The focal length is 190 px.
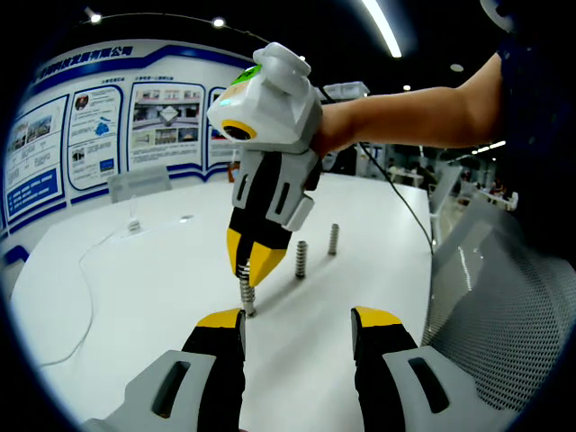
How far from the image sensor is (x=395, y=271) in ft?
0.95

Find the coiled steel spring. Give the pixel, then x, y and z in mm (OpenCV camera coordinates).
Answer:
[245,286], at (-50, 67, 182)

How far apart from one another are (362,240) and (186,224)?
0.44 meters

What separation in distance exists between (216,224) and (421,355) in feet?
1.58

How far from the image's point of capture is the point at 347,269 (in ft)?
0.98

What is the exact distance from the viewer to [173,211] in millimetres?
549

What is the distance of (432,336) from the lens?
0.599ft

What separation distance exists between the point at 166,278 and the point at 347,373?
278mm

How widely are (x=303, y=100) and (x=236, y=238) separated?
0.13 m

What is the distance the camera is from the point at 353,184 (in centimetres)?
124.0

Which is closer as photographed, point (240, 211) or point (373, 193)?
point (240, 211)

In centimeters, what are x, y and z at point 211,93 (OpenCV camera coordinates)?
(-102.8, -160.5, 183.1)

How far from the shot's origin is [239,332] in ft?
0.27

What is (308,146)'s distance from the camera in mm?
140

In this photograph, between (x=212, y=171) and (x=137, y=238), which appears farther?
(x=212, y=171)

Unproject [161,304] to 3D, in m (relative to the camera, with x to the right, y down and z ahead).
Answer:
(-0.174, 0.109, 0.189)

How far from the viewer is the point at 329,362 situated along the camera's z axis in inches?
5.71

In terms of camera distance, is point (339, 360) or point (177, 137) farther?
point (177, 137)
